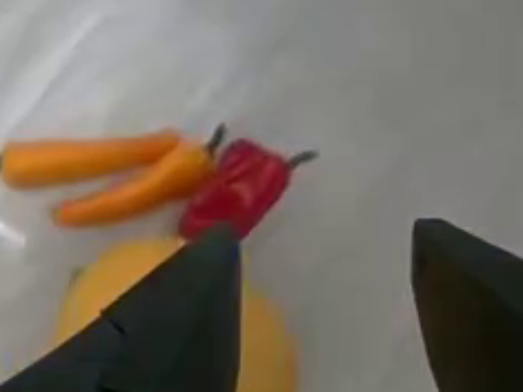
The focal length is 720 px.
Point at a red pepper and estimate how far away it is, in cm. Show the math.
Position in the image: (245, 185)
Endpoints: (216, 166), (268, 211)
Apparent size = sqrt((268 - 216)^2 + (211 - 166)^2) = 69 px
Real size ≈ 2.1 cm
Depth = focal length * real size / apparent size = 720 * 2.1 / 69 = 21.9 cm
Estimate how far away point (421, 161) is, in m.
0.258
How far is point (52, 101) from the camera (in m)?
0.231
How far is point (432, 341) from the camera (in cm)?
9.7
